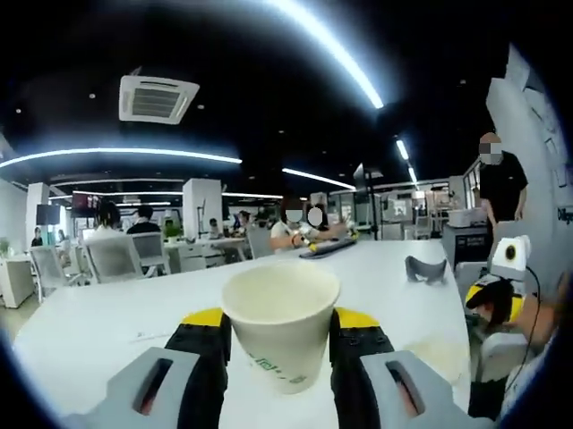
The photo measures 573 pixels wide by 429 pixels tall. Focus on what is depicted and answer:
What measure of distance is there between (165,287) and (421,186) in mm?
6448

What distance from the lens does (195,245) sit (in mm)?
2415

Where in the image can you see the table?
(107,326)

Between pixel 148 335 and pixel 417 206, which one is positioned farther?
pixel 417 206

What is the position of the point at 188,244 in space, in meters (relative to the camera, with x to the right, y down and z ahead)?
(-1.340, 0.281, 2.368)

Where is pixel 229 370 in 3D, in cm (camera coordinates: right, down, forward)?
(-9.5, 24.9, 24.1)

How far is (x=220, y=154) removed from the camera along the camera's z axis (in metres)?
3.645

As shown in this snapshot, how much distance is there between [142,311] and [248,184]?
5245 mm

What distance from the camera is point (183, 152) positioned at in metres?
3.133

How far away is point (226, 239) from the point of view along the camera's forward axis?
9.898 ft

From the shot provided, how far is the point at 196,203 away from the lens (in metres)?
4.682

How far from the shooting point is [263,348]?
84 mm

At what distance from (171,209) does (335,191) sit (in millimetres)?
5081

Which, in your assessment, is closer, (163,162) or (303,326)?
(303,326)

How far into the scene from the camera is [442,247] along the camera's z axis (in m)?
0.961

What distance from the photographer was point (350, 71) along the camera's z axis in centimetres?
145.8

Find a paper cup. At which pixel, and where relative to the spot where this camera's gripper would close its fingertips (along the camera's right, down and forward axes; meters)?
[280, 326], offset (0.000, -0.004, -0.047)

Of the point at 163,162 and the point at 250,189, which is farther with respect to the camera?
the point at 250,189

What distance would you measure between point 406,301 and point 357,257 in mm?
631
